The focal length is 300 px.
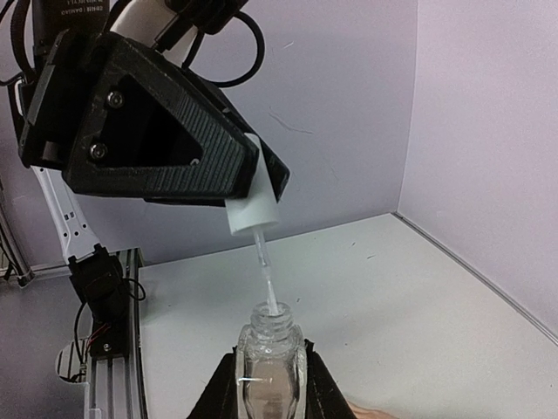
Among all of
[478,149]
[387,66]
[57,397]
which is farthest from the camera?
[387,66]

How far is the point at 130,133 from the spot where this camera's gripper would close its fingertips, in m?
0.10

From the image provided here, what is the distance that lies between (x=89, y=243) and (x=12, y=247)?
343 mm

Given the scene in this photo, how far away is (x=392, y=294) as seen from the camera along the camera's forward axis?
0.56m

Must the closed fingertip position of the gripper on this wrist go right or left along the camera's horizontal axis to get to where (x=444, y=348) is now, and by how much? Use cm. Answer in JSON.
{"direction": "right", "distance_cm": 29.4}

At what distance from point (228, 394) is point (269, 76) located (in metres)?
0.62

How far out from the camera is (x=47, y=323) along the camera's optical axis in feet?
1.49

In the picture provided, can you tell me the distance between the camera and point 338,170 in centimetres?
75.9

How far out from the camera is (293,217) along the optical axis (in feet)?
2.51

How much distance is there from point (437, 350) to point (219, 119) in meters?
0.52

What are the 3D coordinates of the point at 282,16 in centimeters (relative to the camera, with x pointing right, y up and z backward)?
(2.1, 40.7, -54.2)

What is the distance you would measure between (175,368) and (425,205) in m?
0.74

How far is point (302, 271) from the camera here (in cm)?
63.2

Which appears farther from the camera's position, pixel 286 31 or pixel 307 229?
pixel 307 229

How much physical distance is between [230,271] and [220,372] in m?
0.57

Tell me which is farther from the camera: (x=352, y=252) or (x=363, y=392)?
(x=352, y=252)

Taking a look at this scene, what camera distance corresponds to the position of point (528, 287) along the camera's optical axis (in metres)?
0.48

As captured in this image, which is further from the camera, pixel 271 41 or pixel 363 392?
pixel 271 41

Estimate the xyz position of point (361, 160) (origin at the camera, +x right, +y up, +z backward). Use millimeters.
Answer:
(236, 133, -773)

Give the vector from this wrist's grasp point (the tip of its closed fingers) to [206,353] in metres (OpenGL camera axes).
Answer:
(-0.111, -0.181, -0.351)

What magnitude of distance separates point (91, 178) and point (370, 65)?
2.405 feet

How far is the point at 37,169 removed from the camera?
0.36 m

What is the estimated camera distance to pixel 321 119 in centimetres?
67.9

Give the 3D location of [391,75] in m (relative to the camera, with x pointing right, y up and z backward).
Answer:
(0.311, 0.354, -0.697)

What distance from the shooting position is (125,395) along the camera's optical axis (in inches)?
13.66

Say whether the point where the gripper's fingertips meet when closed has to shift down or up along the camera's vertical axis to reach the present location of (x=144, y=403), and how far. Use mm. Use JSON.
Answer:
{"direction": "down", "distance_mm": 231}

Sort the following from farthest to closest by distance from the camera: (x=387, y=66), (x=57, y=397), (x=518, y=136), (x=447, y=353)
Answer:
1. (x=387, y=66)
2. (x=518, y=136)
3. (x=447, y=353)
4. (x=57, y=397)
